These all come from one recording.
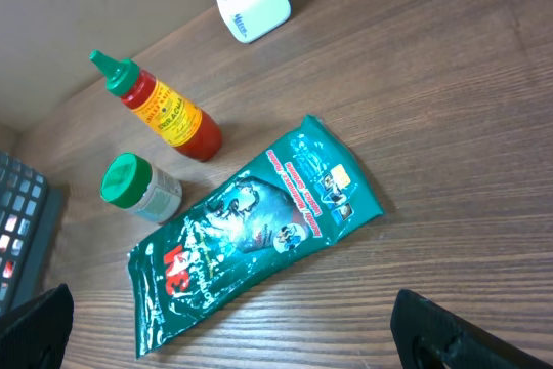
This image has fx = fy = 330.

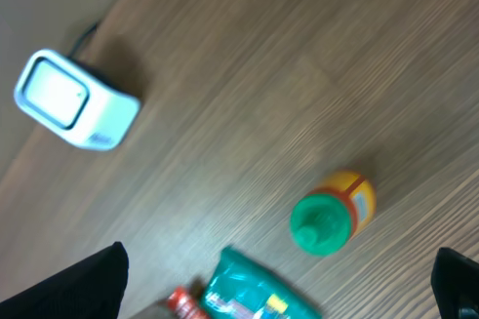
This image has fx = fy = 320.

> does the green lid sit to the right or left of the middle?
Right.
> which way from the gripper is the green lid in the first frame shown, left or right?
Left.
